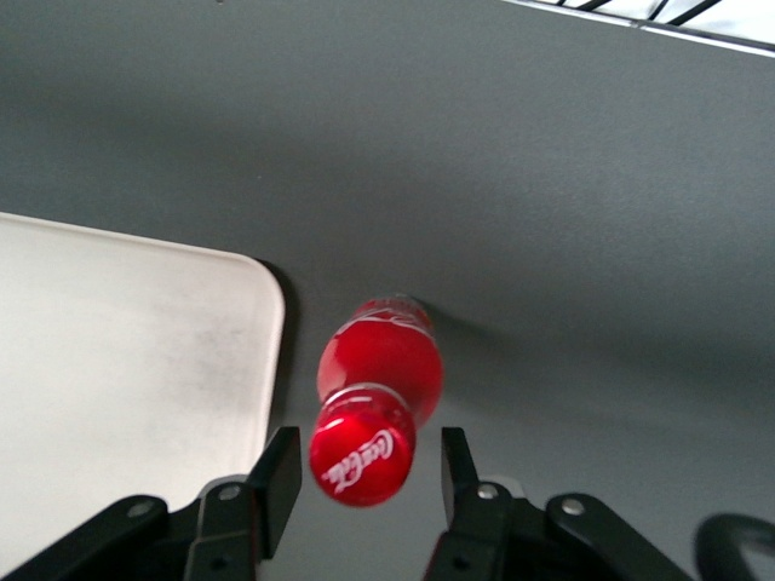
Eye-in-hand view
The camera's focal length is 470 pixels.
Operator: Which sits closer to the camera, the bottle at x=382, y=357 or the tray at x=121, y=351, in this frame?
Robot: Should be the bottle.
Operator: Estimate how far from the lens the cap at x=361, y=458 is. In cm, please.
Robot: Roughly 10.6 centimetres.
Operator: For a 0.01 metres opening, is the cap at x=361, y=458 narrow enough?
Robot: no
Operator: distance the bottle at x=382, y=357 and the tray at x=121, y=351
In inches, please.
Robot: Approximately 8.7 inches.
